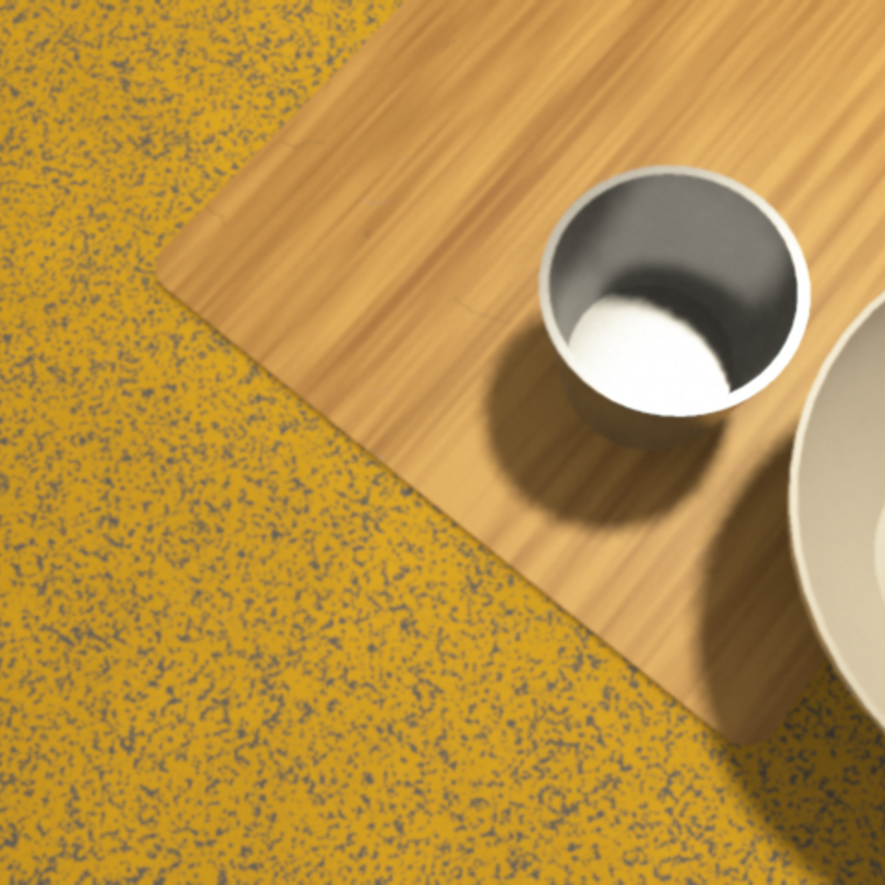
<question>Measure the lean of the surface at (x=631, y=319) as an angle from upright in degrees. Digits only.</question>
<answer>90</answer>
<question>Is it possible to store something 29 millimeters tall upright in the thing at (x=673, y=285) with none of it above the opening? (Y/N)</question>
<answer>Y.</answer>
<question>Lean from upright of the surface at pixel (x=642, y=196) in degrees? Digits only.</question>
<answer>7</answer>
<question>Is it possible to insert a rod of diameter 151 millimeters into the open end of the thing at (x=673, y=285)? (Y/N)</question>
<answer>N.</answer>
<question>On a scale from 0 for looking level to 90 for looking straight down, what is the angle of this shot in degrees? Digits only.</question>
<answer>74</answer>
